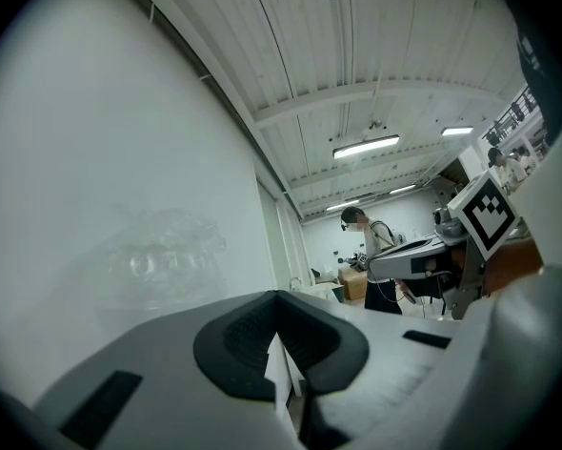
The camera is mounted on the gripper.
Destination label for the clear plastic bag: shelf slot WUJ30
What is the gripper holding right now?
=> Nothing
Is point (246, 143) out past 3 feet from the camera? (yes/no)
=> Yes
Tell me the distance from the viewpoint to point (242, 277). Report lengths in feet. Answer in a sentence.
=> In camera coordinates, point (242, 277) has a depth of 2.5 feet.
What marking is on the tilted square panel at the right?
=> It has a black and white blocky marker pattern, like a fiducial tag.
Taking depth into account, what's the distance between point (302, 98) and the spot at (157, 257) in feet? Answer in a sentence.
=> The estimated distance from the spot at (157, 257) to point (302, 98) is 6.0 feet.
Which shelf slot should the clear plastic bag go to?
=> The clear plastic bag should go to shelf slot WUJ30.
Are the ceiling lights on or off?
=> On
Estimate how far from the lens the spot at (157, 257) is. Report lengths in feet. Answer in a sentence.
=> The spot at (157, 257) sits 0.5 feet from the camera.
